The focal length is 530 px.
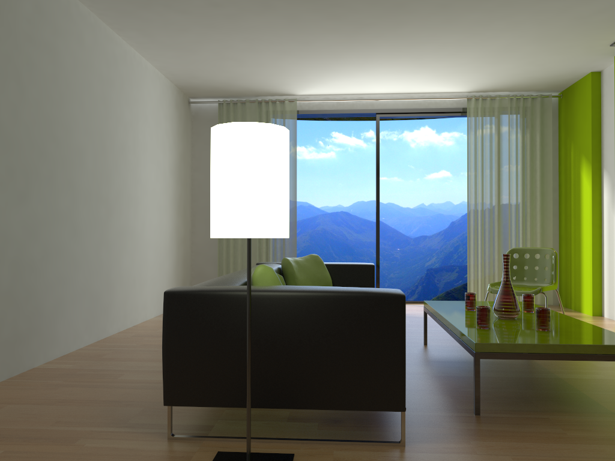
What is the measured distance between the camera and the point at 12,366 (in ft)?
10.6

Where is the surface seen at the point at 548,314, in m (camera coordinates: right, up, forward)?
(1.29, -0.45, 2.86)

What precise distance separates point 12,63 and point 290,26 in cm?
220

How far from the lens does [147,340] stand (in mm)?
4379

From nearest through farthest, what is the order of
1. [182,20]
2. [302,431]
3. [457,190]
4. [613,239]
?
[302,431] < [182,20] < [613,239] < [457,190]

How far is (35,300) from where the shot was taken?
3468mm

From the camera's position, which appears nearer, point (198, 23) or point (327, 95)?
point (198, 23)

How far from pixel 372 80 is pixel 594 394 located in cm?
419

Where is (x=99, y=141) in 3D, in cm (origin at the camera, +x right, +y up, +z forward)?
(-170, 73, 437)

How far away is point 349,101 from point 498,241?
253 centimetres

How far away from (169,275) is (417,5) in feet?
12.6

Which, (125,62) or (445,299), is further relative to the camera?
(445,299)

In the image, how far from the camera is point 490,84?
625 centimetres

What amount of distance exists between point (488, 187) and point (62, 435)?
5.56 metres

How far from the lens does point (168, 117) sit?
605cm

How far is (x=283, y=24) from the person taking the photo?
4.47 meters

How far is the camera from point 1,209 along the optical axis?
3123mm

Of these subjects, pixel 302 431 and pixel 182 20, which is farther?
pixel 182 20

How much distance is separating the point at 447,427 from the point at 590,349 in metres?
0.78

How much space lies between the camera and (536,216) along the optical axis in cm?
653

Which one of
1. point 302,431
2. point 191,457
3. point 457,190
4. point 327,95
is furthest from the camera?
point 457,190

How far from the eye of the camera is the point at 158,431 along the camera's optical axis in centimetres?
233

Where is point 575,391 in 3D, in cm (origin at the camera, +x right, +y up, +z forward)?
(147, -89, 293)
